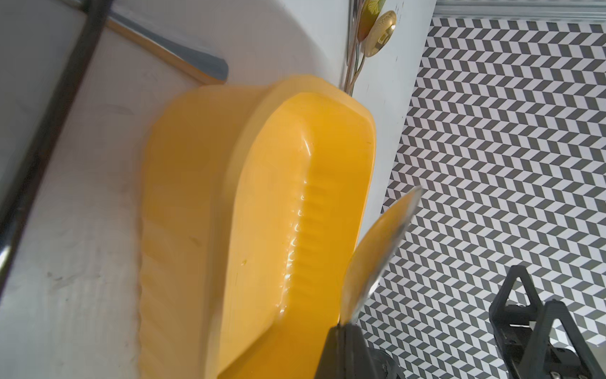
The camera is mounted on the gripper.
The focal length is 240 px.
Say whether the point at x=445, y=322 is located less than 1300 mm from the camera that shot this. (yes/no)
yes

In the actual world, the point at x=445, y=322 is how far from the point at x=573, y=375? No need to be exact.
roughly 492 mm

When you look at this picture and think about how far things are from the camera, which would you say is nearer, the point at x=515, y=104 or the point at x=145, y=87?
Looks like the point at x=145, y=87.

Which is closer to where the photo was taken from, the point at x=573, y=375 or the point at x=536, y=38?
The point at x=573, y=375 is closer to the camera.

How much distance separates the camera from the point at x=465, y=1? No need to be exact.
That's 571 mm.

Work out how far the point at x=321, y=131 is from the camera's viewpoint. No need to be exact.
The point at x=321, y=131 sits about 211 mm away.

